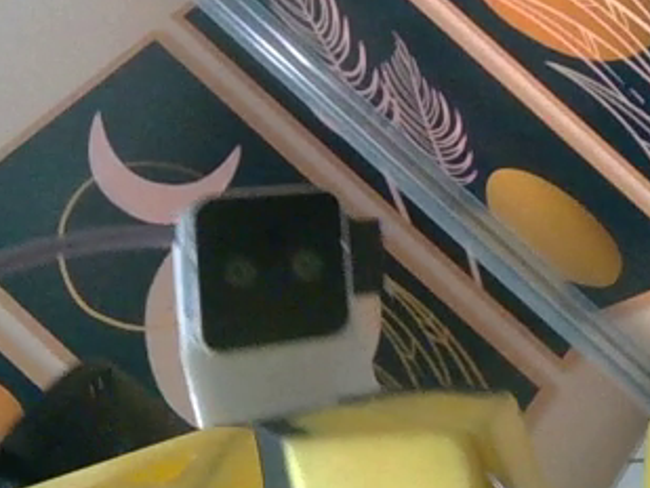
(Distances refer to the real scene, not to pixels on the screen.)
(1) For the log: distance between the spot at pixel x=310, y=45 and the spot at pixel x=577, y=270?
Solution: about 405 mm
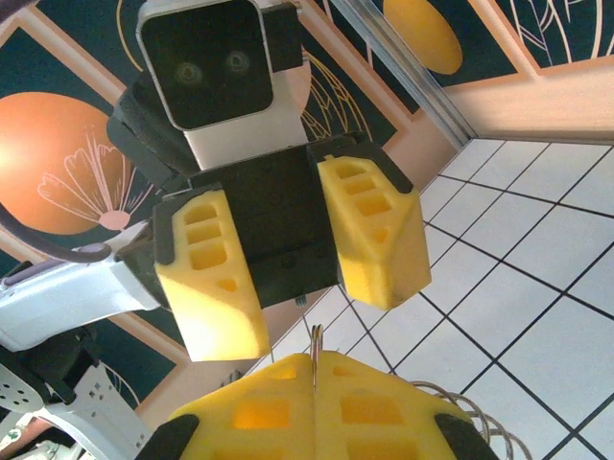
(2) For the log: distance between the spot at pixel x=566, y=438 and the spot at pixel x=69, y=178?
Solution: about 816 mm
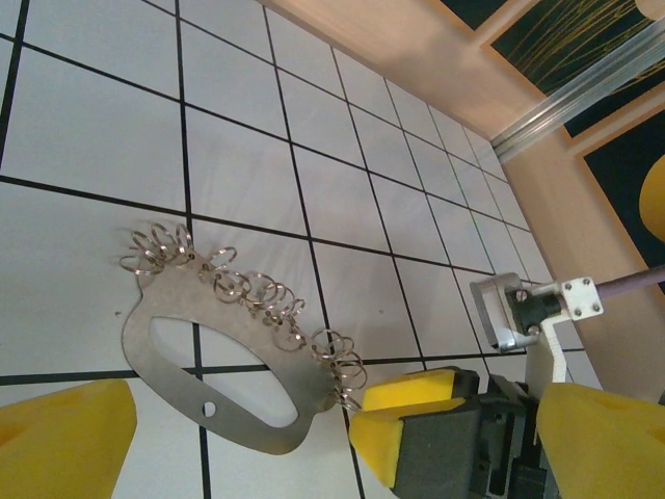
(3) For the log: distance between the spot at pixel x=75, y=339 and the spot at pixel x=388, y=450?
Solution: about 159 mm
